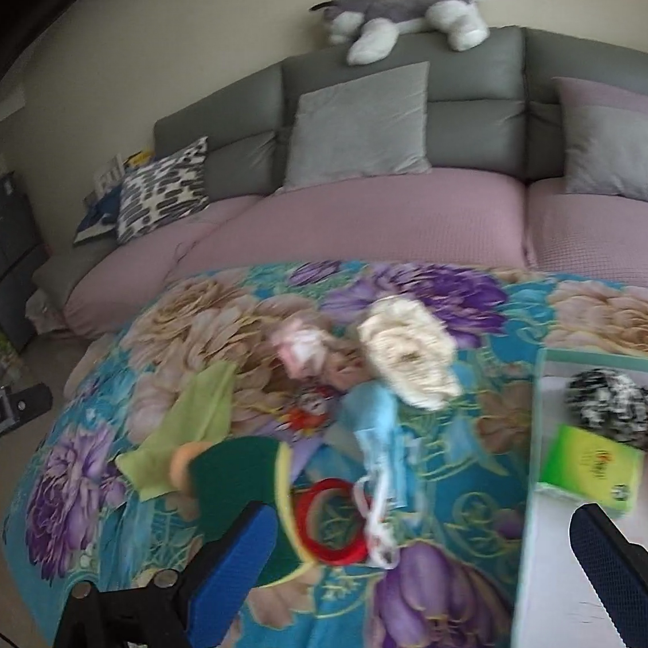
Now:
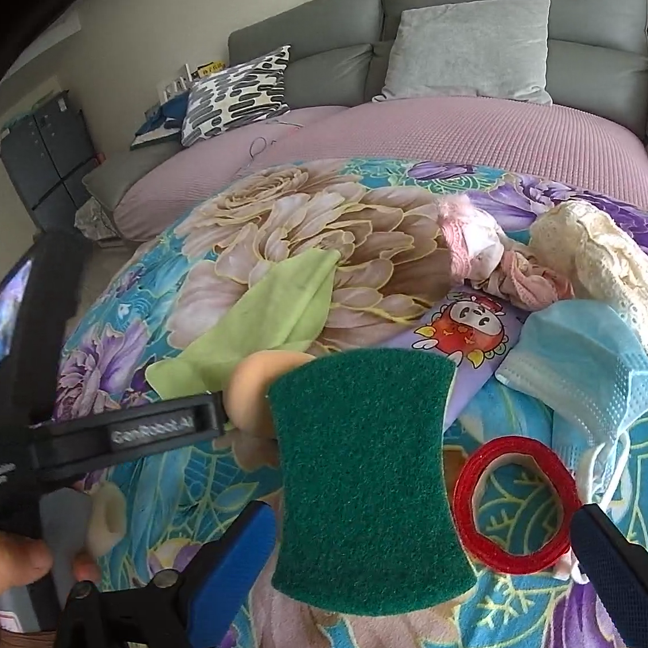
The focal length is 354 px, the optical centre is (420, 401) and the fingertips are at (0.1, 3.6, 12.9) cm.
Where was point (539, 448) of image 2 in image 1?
[345, 484]
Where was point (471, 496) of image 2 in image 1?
[307, 519]
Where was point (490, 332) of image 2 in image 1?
[319, 413]
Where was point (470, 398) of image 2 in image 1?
[310, 457]
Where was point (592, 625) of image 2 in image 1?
[403, 598]
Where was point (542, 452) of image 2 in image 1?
[347, 486]
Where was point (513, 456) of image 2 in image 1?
[331, 491]
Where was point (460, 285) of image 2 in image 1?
[305, 381]
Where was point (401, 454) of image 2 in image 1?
[256, 499]
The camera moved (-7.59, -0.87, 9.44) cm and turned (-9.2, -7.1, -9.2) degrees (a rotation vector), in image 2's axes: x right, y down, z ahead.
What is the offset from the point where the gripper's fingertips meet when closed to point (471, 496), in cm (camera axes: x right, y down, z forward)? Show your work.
Match in image 1: (307, 519)
Lens distortion: too large to triangulate
Depth by eye ≈ 13.9 cm
Right of the camera ≈ 2.1 cm
Down from the camera ≈ 3.9 cm
From the fingertips = (right, down, depth) - fingertips = (2.1, 3.9, 13.9) - (0.1, 3.6, 12.9) = (2.0, 0.3, 1.0) cm
Would closing now pinch that exact spot? maybe
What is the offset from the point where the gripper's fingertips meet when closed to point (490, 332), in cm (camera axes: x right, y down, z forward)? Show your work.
Match in image 1: (319, 413)
Lens distortion: small
Corrected for the turn = (319, 413) rotated by (9.2, 7.1, 9.2) degrees = (368, 344)
Parallax in x = 368 - 490 = -122 px
Pixels from centre = 368 - 420 = -52 px
Depth = (focal length * move right - pixels from centre * move ahead) / parallax = (354 * (-7.59) - (-52) * 9.44) / (-122) = (-2686.86 - (-490.88)) / (-122) = -2195.98 / (-122) = 18.0 cm
Right of the camera = (x - centre x) * depth / focal length = (490 - 420) * 18.0 / 354 = 3.6 cm
Down from the camera = (y - centre y) * depth / focal length = (332 - 401) * 18.0 / 354 = -3.5 cm
From the fingertips = (right, down, depth) - fingertips = (3.6, -3.5, 18.0) - (0.1, 3.6, 12.9) = (3.5, -7.1, 5.1) cm
Would closing now pinch that exact spot? no
